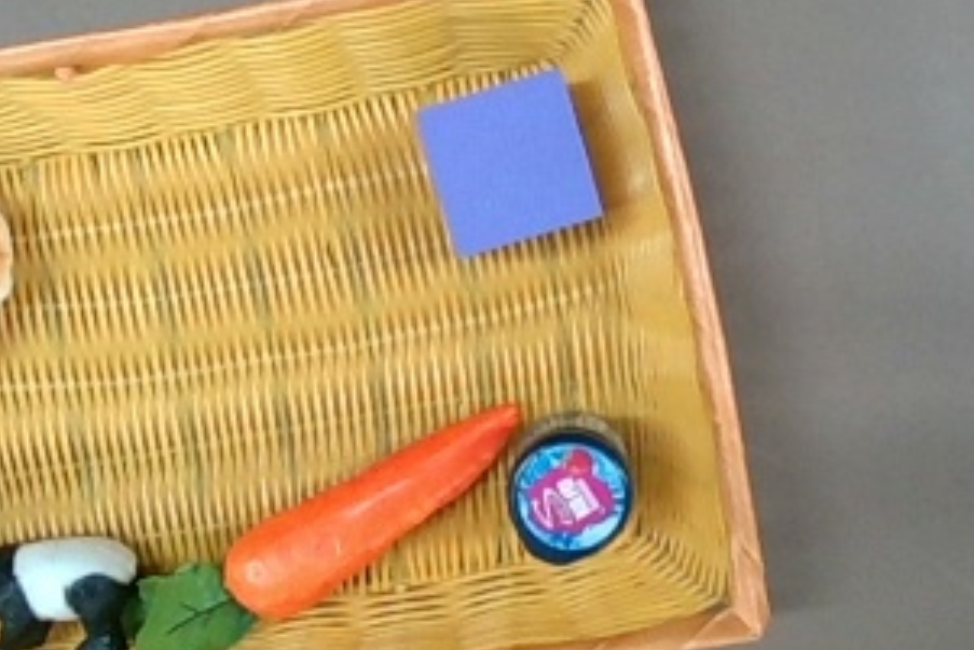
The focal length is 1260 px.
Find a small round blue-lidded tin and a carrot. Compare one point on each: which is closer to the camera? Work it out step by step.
Small round blue-lidded tin: at (571, 476), depth ≈ 47.3 cm
Carrot: at (289, 564), depth ≈ 52.1 cm
Compare the depths: 47.3 < 52.1
Closer: small round blue-lidded tin
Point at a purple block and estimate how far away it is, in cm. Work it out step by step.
Location: (506, 150)
Edge pixels: (436, 184), (582, 141)
Size in pixels = √((582 − 436)² + (184 − 141)²) = 152 px
True size ≈ 5.9 cm
Distance from the camera = focal length × true size ÷ size in pixels = 1260 × 5.9 ÷ 152 = 48.9 cm
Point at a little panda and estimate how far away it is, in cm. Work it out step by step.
Location: (30, 586)
Edge pixels: (27, 649), (29, 545)
Size in pixels = √((29 − 27)² + (649 − 545)²) = 104 px
True size ≈ 4.5 cm
Distance from the camera = focal length × true size ÷ size in pixels = 1260 × 4.5 ÷ 104 = 54.5 cm
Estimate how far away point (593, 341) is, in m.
0.552
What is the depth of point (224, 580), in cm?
52.3
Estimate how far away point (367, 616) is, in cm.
55.2
